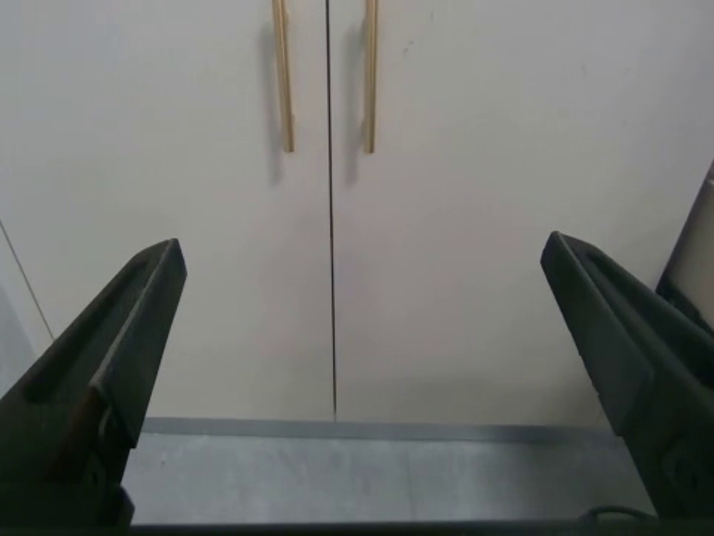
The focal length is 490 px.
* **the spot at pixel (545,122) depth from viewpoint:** 47.2cm.
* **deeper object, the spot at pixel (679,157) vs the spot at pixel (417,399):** The spot at pixel (417,399).
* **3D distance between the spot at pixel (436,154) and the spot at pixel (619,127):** 17.4cm.
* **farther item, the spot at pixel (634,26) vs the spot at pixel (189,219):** The spot at pixel (189,219).
